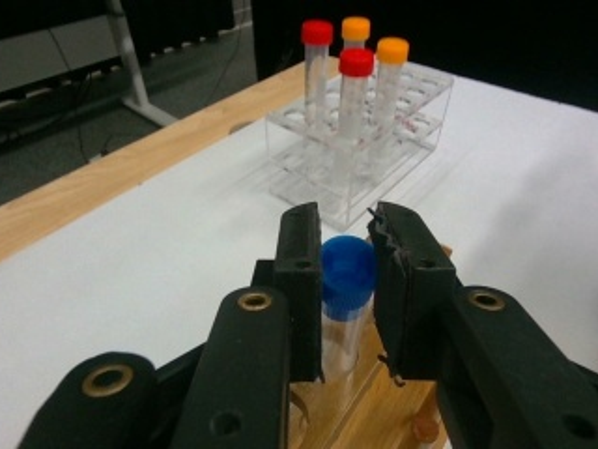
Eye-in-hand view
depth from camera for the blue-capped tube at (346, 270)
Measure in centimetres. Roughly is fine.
9 cm

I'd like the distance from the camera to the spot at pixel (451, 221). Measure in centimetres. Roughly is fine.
32 cm

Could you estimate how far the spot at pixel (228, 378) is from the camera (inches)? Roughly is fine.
2 in

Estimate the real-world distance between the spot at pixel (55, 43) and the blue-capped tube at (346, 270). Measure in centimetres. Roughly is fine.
175 cm

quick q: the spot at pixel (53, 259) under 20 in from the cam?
Yes

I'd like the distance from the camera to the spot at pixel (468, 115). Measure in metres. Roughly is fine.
0.45 m

